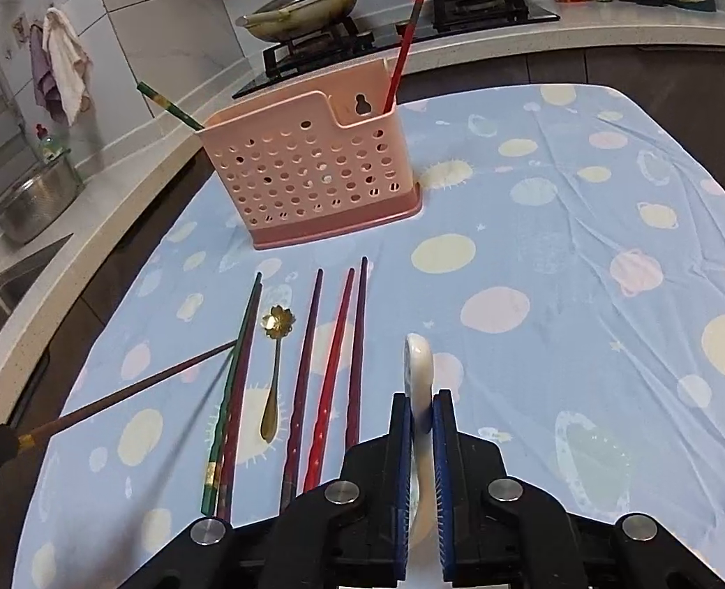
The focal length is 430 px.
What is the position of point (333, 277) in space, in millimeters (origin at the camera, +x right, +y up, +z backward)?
(-25, 15, -377)

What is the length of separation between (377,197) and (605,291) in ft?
0.732

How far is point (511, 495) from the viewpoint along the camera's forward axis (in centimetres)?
6.8

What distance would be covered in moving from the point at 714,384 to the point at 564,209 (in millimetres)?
205

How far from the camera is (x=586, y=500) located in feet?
0.581

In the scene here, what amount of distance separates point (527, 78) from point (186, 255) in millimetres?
683

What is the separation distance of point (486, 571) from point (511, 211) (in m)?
0.349

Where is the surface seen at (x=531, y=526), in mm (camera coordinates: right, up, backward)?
(26, -38, -59)

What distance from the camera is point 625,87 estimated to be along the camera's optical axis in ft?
2.237

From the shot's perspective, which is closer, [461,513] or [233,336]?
[461,513]

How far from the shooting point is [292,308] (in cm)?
36.4

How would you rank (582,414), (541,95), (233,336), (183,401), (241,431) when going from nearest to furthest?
(582,414) < (241,431) < (183,401) < (233,336) < (541,95)

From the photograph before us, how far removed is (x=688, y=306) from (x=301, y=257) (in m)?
0.338

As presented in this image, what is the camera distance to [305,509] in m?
0.069

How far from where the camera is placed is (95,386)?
38.5cm

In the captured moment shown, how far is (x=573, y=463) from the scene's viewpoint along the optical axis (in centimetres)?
19.5

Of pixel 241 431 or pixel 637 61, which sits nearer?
pixel 241 431

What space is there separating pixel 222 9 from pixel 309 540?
5.066ft

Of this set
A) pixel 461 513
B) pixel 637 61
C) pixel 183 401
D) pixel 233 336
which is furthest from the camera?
pixel 637 61

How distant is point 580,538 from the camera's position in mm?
59

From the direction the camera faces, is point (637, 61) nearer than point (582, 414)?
No

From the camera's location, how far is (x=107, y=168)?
37.50 inches

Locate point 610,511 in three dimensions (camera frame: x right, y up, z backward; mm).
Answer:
(118, -108, -168)
